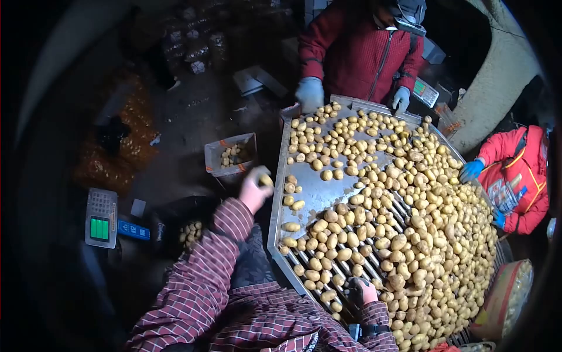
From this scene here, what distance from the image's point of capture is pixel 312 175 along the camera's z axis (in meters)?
0.674

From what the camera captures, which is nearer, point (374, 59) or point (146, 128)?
point (374, 59)

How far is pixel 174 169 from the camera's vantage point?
4.776 feet

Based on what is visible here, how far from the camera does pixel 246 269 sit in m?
0.498

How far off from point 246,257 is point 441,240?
2.300ft

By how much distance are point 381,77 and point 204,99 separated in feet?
6.339

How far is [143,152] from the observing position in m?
1.316

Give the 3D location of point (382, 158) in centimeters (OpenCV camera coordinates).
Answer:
(40.3, -5.9, 68.6)

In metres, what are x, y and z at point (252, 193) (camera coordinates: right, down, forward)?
(-0.088, 0.055, 0.457)

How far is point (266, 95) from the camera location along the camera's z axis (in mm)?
1908

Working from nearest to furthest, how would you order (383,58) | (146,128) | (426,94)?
(383,58), (426,94), (146,128)

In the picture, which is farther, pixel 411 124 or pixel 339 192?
pixel 411 124

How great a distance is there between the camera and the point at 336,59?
68.9cm

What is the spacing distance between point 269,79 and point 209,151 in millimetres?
1228

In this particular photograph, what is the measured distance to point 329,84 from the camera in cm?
82.0

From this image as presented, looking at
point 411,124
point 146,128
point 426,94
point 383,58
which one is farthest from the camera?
point 146,128

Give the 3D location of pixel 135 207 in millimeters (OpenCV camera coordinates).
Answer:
(-1498, 343, 1291)

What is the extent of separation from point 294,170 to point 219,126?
1338mm

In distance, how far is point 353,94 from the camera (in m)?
0.784

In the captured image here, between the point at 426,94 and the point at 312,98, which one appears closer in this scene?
the point at 312,98

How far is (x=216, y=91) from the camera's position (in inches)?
75.17

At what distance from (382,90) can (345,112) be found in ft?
0.768

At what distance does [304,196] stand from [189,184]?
1.268 metres
